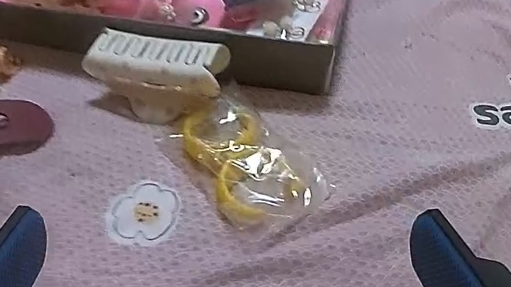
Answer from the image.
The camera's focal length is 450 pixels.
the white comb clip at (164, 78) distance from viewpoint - 23 centimeters.
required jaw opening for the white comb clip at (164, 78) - 5 centimeters.
